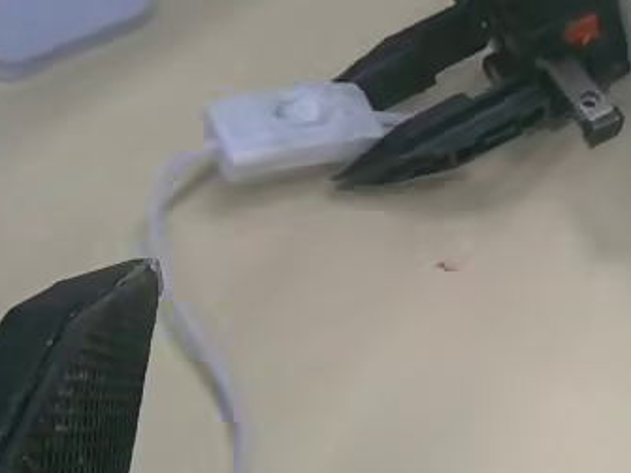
does the camera sit more than 0.4 m from pixel 300,276
No

Find the distance between pixel 159,208 and the camera. Answer in a sentence.
The distance from the camera to pixel 159,208 comes out to 0.253 m.

For this image, determine the depth of pixel 208,391. Answer in a sentence.
Looking through the camera, pixel 208,391 is about 0.220 m away.

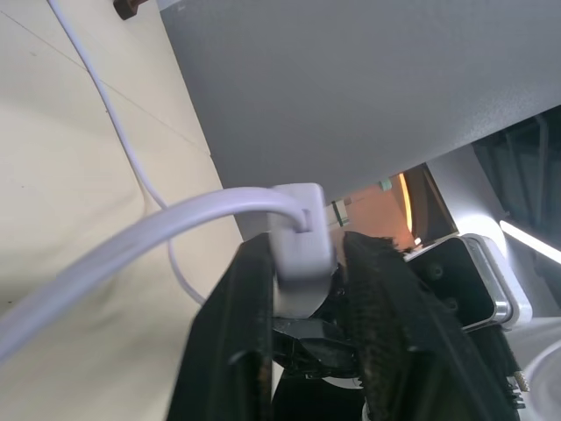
does the camera sit more than 0.08 m from pixel 461,259
Yes

Find the distance between pixel 3,227 and the camera. Answer in a sentence.
The distance from the camera to pixel 3,227 comes out to 0.172 m.

For this image, determine the depth of pixel 297,311. Answer in a sentence.
Looking through the camera, pixel 297,311 is about 0.106 m away.

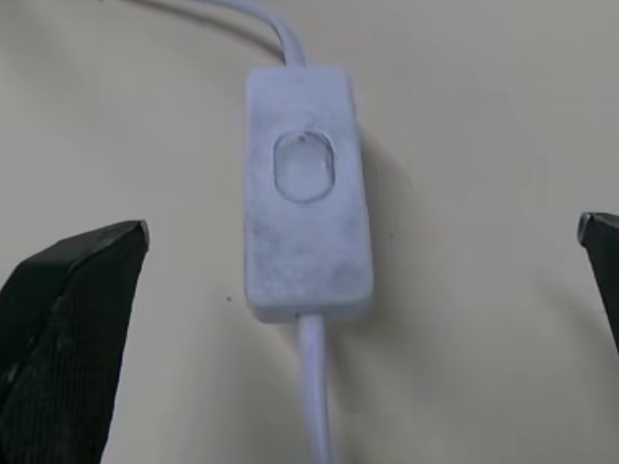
does the camera sit more than 0.3 m from pixel 506,332
No

Find the distance between pixel 270,360 and the camera. Answer in a sentence.
The distance from the camera to pixel 270,360 comes out to 0.140 m.

For this image, determine the depth of pixel 231,435. Answer in a sentence.
Looking through the camera, pixel 231,435 is about 0.130 m away.

